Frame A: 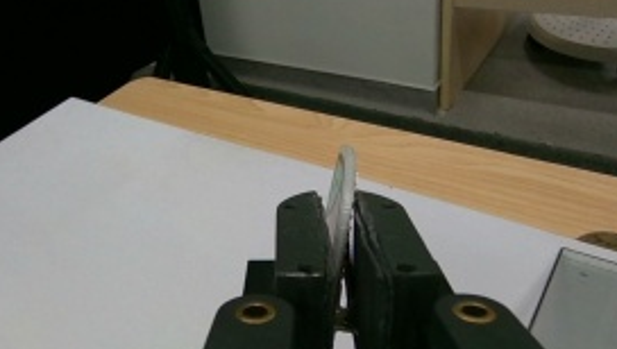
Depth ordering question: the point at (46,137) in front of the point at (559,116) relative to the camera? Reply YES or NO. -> YES
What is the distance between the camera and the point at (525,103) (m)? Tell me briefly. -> Estimated at 1.53 m.
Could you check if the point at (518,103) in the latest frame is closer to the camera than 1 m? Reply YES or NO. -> NO
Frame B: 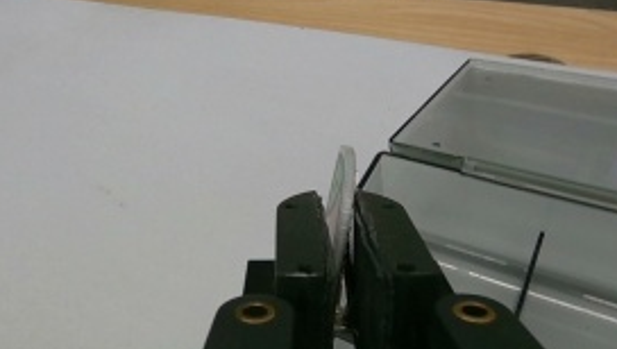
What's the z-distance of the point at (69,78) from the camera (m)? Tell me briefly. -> The point at (69,78) sits about 0.36 m away.
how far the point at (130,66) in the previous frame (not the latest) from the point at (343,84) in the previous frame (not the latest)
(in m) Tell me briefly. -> Somewhere around 0.67 m.
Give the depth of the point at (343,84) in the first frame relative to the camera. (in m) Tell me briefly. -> Close to 1.64 m.
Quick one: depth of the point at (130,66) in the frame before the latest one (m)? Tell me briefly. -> Depth: 1.33 m.
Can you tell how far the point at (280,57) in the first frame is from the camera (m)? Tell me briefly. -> About 1.70 m.
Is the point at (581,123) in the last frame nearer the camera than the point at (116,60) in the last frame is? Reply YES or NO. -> YES
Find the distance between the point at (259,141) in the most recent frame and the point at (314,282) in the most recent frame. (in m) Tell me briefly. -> Roughly 0.20 m.
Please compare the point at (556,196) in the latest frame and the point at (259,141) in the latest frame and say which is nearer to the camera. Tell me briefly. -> Looks like the point at (556,196) in the latest frame.
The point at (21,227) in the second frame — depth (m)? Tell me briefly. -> Roughly 0.25 m.
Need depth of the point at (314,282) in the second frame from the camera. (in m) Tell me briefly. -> It's roughly 0.08 m from the lens.
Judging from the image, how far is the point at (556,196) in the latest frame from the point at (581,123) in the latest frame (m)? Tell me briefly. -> It's about 0.10 m.
